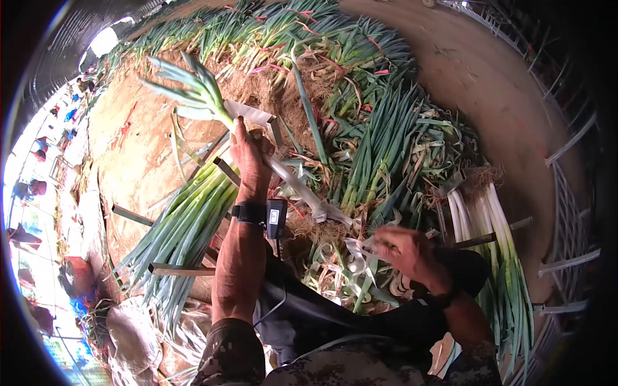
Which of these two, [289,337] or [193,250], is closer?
[289,337]

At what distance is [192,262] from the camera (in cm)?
56.5

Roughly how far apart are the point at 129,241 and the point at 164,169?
0.569 metres

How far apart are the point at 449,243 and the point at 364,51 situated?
3.458ft

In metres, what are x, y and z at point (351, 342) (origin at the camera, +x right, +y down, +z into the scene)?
(0.103, 0.340, 0.342)

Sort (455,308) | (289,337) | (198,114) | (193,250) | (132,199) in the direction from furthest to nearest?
(132,199) > (193,250) > (198,114) > (289,337) > (455,308)

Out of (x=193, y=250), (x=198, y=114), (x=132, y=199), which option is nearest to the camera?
(x=198, y=114)

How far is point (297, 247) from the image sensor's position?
832 millimetres

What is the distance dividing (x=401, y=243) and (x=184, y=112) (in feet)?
1.973

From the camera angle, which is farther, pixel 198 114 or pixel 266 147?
pixel 198 114

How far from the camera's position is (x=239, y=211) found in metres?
0.330

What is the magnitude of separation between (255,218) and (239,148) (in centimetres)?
13.5

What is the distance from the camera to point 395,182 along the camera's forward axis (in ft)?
2.754

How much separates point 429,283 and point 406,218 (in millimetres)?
577

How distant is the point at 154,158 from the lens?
1130mm

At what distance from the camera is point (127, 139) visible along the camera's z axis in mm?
1264

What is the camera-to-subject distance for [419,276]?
0.276m

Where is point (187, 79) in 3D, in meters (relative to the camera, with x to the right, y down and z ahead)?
(-0.298, -0.284, 0.371)

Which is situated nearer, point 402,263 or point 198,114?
point 402,263

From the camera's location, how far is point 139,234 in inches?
36.30

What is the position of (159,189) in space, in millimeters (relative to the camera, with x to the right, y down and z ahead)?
(-944, -18, 1017)

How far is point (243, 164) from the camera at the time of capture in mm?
349

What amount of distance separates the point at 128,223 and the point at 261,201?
1329 millimetres
